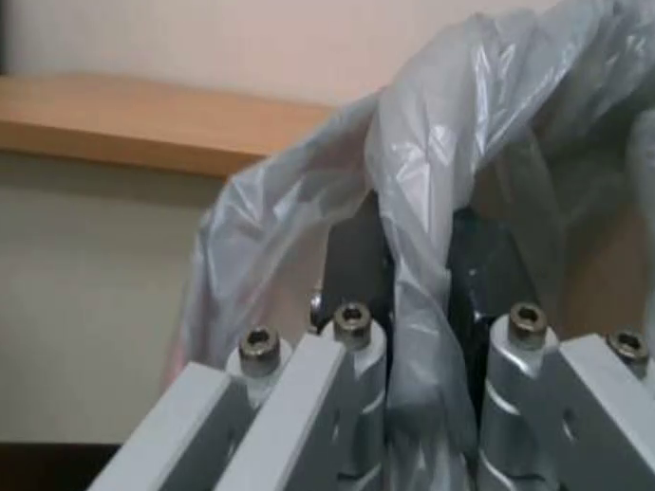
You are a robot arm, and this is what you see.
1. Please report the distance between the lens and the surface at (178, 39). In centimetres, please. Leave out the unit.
58.2
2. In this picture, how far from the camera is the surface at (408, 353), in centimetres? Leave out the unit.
10.3
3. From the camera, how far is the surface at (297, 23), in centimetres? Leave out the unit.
58.1
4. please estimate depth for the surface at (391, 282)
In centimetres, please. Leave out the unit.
11.0
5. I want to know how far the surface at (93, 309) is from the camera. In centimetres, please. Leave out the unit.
29.3
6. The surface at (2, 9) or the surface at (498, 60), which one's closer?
surface at (498, 60)
